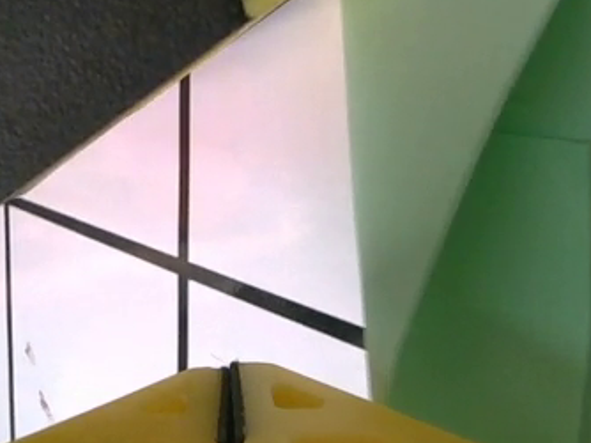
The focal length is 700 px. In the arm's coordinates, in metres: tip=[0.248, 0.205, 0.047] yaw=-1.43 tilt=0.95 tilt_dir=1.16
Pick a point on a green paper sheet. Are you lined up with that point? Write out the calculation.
Green paper sheet: pixel (491, 371)
Where the gripper would land, going straight down: (397, 346)
Error right in the image ≈ 0.017 m
Error up in the image ≈ 0.000 m
Image right, in the arm's axes = (cos(yaw), sin(yaw)) = (cos(-1.43), sin(-1.43)) = (0.140, -0.990)
Image up, in the arm's axes = (-sin(yaw), cos(yaw)) = (0.990, 0.140)
Move = error right · image right + error up · image up = 0.017 · (0.140, -0.990) + 0.000 · (0.990, 0.140) = (0.002, -0.017) m
New position = tip + move = (0.248, 0.205) + (0.002, -0.017) = (0.250, 0.188) m
Length of the move = √(0.002² + (-0.017)²) = 0.017 m
Lined up (within 0.02 m)? 0.017 < 0.02, so yes
